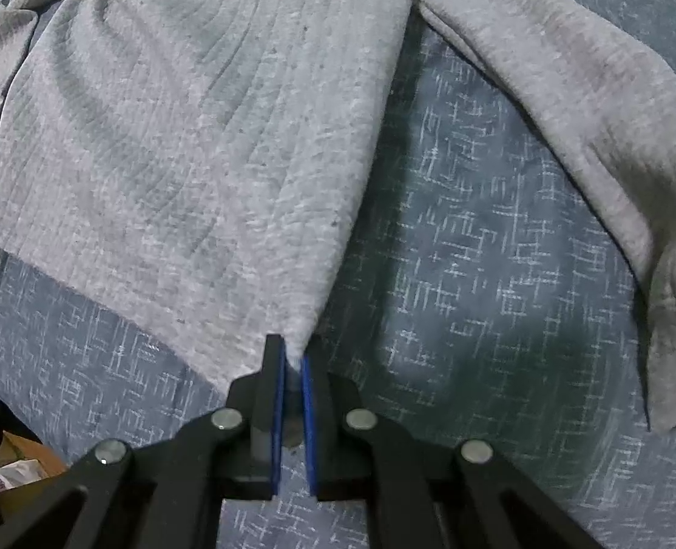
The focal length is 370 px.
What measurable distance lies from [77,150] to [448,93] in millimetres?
240

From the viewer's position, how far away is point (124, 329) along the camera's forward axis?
0.193m

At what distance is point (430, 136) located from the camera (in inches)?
7.50

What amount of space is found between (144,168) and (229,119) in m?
0.058

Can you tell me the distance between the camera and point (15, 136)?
211 millimetres

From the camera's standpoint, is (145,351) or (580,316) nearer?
(580,316)

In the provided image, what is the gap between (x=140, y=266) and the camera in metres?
0.168

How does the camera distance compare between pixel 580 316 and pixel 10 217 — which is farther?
pixel 10 217

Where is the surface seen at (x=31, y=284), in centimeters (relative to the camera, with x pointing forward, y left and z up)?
(21.2, 23.0, -1.2)

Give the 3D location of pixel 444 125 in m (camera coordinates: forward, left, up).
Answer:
(0.191, -0.062, 0.081)

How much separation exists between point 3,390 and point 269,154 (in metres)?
0.293

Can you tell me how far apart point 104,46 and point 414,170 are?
0.258 m

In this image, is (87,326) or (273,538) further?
(87,326)

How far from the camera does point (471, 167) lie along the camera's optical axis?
7.23 inches

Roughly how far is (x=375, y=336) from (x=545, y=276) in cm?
8.7

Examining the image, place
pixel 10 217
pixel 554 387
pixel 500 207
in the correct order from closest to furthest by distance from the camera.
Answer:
pixel 554 387
pixel 500 207
pixel 10 217

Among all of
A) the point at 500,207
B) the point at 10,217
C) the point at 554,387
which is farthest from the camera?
the point at 10,217

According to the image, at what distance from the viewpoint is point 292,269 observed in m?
0.143

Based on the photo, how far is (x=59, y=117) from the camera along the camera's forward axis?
202 millimetres

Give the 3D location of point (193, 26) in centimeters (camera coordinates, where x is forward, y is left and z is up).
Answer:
(19.9, 9.4, 16.9)

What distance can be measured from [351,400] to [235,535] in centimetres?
13.7

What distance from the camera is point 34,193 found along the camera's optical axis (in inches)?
7.96

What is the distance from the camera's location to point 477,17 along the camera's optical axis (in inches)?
6.88
